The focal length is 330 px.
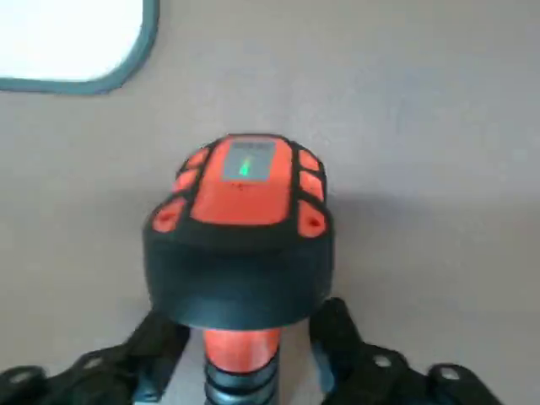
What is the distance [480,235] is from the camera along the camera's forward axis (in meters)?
0.190

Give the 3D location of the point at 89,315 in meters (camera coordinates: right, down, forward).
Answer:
(-0.114, 0.068, 0.203)

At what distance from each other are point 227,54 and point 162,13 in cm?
4.3

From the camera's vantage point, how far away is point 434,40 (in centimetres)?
17.9

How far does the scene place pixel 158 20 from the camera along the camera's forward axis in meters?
0.182

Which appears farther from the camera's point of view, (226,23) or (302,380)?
(302,380)

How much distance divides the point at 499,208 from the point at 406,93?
86 millimetres

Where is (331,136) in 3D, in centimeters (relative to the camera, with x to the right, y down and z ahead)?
(3.3, -4.0, 18.6)

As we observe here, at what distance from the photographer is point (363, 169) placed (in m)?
0.188

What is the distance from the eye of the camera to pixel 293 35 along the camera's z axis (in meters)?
0.181

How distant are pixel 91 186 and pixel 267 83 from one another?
0.393 feet

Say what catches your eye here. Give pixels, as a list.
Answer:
- barcode scanner (240, 229)

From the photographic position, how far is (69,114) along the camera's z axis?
0.620 feet

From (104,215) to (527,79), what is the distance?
255mm

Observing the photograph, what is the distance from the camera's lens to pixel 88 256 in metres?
0.199

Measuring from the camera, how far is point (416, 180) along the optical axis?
0.616ft

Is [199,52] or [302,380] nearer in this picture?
[199,52]
